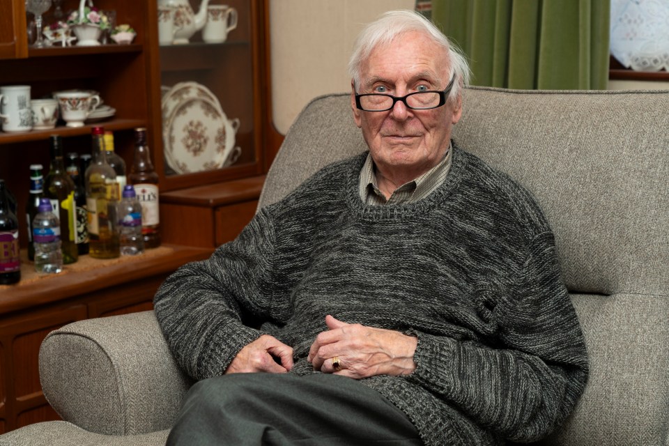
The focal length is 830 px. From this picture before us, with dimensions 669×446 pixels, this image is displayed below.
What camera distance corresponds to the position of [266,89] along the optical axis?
3031 millimetres

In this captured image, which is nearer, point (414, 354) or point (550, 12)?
point (414, 354)

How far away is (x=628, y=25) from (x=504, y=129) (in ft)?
2.69

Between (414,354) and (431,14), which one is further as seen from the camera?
(431,14)

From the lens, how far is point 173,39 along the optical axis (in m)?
2.70

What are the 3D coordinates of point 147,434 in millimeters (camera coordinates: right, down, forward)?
(-331, 374, 1469)

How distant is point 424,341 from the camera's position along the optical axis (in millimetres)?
1354

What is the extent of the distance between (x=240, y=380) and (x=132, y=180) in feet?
4.91

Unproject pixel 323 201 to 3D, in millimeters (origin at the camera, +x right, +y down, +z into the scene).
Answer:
(-22, -44, 1680)

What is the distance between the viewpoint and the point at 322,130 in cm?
193

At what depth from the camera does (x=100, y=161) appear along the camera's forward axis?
241 centimetres

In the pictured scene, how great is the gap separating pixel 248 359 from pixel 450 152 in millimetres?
554

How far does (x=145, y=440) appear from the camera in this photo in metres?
1.43

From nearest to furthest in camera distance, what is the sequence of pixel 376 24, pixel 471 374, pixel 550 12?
pixel 471 374 < pixel 376 24 < pixel 550 12

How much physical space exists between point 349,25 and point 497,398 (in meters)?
1.85

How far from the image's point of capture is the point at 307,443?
1174 mm

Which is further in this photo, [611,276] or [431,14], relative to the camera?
[431,14]

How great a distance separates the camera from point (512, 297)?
4.71 feet

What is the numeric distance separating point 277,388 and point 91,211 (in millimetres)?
1410

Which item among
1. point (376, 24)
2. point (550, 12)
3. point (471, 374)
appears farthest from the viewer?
point (550, 12)

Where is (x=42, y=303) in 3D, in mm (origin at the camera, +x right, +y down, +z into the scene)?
(-748, 206, 2123)

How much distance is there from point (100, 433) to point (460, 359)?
670mm

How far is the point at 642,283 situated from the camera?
146cm
